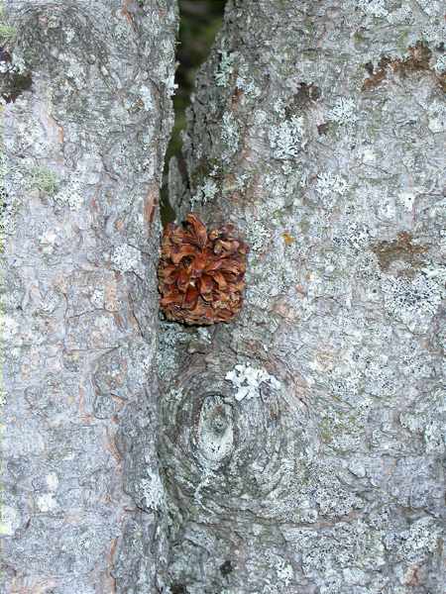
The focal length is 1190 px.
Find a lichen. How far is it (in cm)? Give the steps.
Location: (250, 380)
Endpoints: (225, 378), (279, 383)
Apparent span = sqrt((279 - 225)**2 + (383 - 378)**2) = 54 px
Real span ~ 3.0 cm
Distance = focal length * real span / apparent span = 1190 * 3.0 / 54 = 66.1 cm
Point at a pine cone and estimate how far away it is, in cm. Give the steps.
Location: (201, 272)
Endpoints: (194, 215), (202, 324)
Apparent span = sqrt((202 - 194)**2 + (324 - 215)**2) = 109 px
Real span ~ 6.1 cm
Distance = focal length * real span / apparent span = 1190 * 6.1 / 109 = 66.6 cm
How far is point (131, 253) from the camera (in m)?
0.628
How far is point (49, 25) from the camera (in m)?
0.597
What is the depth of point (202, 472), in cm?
66.1
